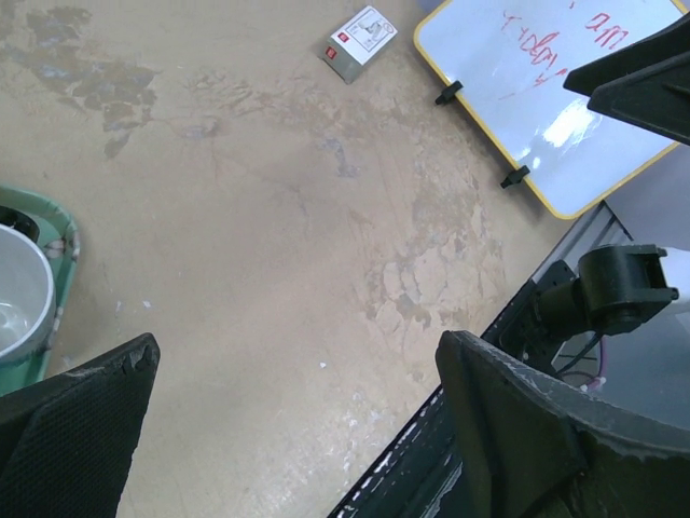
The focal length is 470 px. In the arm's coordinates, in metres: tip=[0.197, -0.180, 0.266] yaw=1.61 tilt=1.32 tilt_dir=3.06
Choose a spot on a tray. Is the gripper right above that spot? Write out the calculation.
Tray: at (59, 236)
Where the gripper would land: (174, 429)
Gap right in the picture ≈ -0.110 m
Gap up in the picture ≈ 0.136 m
Picture right, in the arm's axes = (cos(yaw), sin(yaw)) = (cos(1.61), sin(1.61)) = (-0.039, 0.999)
Picture up, in the arm's axes = (-sin(yaw), cos(yaw)) = (-0.999, -0.039)
Move = gap right × picture right + gap up × picture up = -0.110 × (-0.039, 0.999) + 0.136 × (-0.999, -0.039) = (-0.132, -0.115) m
Target = tip + move = (0.197, -0.180) + (-0.132, -0.115) = (0.065, -0.295) m
Length of the move = √((-0.132)² + (-0.115)²) = 0.175 m
Lined up (within 0.02 m)? 0.175 ≥ 0.02, so no
